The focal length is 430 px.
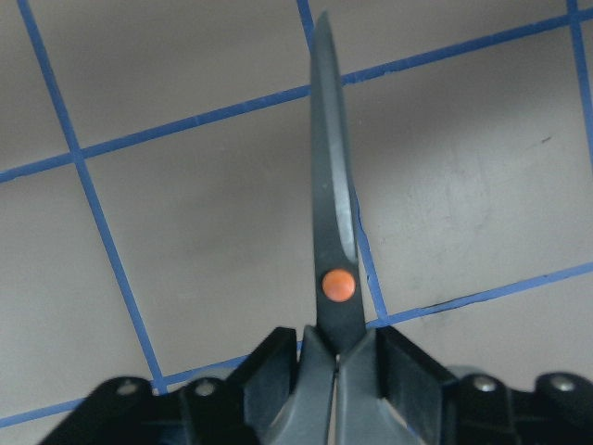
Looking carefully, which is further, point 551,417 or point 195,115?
point 195,115

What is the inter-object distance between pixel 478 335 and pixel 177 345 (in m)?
0.302

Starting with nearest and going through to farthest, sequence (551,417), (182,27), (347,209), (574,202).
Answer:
(551,417) < (347,209) < (182,27) < (574,202)

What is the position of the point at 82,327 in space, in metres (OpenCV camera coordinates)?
(-0.218, 0.106, 0.426)

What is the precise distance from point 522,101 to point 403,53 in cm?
12.2

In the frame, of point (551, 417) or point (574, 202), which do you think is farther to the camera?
point (574, 202)

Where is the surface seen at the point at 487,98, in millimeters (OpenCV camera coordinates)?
(176, -115, 403)

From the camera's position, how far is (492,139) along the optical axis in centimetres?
40.7

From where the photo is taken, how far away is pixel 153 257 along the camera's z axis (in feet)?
1.365

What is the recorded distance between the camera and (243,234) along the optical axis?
41.4 centimetres

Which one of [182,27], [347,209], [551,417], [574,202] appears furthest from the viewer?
[574,202]

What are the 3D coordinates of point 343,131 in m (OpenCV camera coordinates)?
(0.013, -0.027, 0.128)

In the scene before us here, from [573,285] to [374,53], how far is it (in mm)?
301

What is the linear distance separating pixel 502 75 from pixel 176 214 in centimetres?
33.4

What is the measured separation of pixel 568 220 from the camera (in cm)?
41.8

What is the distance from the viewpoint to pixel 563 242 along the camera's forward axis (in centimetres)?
42.1

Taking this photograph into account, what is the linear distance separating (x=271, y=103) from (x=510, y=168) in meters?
0.236

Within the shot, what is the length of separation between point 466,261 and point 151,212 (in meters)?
0.310

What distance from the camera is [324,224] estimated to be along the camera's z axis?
129 mm

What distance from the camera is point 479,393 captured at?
9.3cm

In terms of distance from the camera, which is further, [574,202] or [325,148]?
[574,202]

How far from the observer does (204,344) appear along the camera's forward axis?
42.7cm

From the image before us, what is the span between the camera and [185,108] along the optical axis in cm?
39.8
